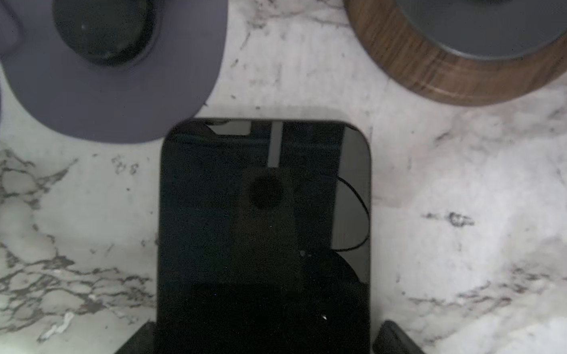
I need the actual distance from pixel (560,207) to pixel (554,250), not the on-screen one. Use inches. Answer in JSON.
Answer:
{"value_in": 0.6}
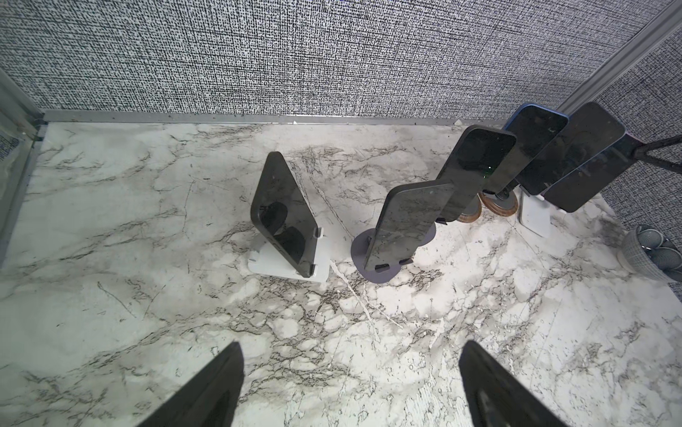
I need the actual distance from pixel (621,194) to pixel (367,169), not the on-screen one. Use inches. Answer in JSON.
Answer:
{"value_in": 28.1}
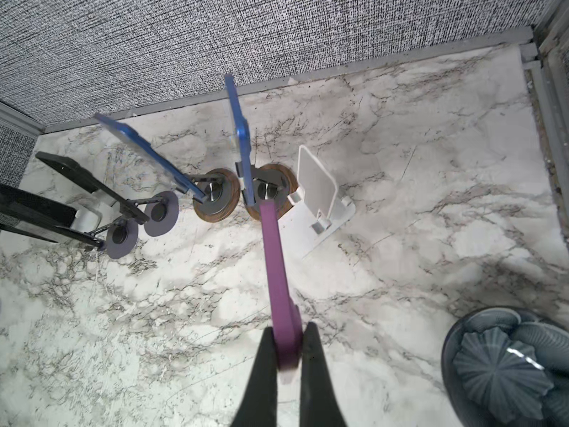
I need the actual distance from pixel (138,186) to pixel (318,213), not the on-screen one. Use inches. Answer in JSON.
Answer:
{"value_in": 15.7}
